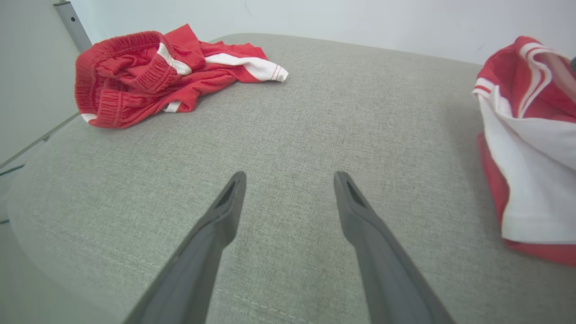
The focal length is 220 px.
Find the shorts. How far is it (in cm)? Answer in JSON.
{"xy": [148, 76], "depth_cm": 19.7}
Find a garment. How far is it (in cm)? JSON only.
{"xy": [531, 179], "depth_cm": 13.9}
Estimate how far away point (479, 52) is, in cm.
49.6
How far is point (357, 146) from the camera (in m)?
0.197
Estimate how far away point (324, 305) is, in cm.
13.2
